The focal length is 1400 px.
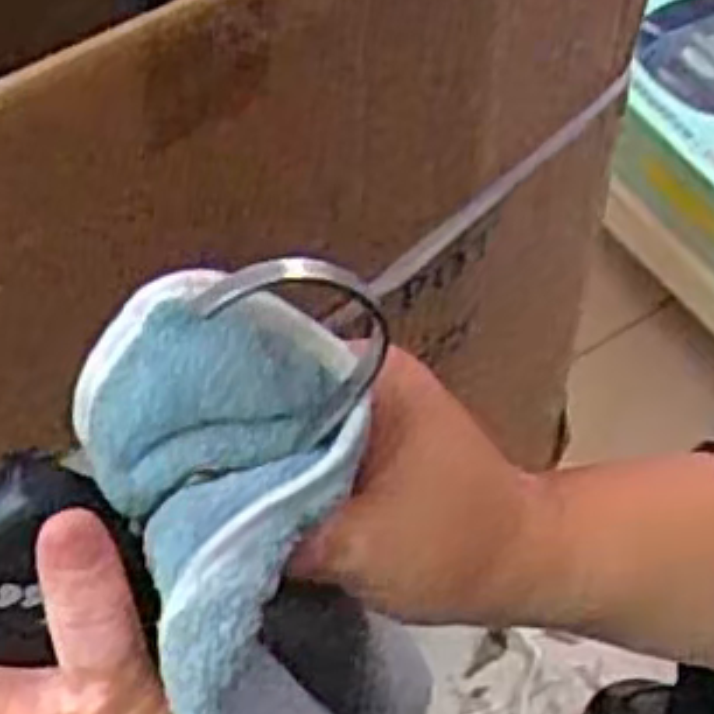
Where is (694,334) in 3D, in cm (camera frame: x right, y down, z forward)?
(28.1, -1.9, 116.5)

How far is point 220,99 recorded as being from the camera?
48.5cm

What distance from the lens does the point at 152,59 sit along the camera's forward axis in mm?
445

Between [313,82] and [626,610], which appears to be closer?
[626,610]

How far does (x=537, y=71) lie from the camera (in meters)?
0.650

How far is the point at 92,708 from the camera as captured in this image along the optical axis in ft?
1.211

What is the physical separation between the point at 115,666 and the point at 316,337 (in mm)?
102

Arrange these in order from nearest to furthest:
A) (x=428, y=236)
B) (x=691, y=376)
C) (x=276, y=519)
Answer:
1. (x=276, y=519)
2. (x=428, y=236)
3. (x=691, y=376)

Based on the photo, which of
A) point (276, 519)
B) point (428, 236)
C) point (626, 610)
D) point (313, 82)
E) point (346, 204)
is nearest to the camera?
point (276, 519)

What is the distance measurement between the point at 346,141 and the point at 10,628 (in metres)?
0.257

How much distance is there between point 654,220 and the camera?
1.132 m

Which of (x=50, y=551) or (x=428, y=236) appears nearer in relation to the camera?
(x=50, y=551)

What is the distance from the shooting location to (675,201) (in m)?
1.126

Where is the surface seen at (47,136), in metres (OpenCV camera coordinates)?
(-0.093, -0.066, 0.439)

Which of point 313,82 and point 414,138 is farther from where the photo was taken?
point 414,138

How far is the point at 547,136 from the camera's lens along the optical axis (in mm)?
685

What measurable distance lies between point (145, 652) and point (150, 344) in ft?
0.273

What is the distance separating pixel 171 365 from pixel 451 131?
0.964 ft

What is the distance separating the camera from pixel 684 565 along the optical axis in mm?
426

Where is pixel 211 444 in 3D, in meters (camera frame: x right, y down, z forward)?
(-0.039, 0.023, 0.373)

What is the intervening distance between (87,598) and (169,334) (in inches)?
2.84

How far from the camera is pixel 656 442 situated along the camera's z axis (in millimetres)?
1193

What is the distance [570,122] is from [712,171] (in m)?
0.471
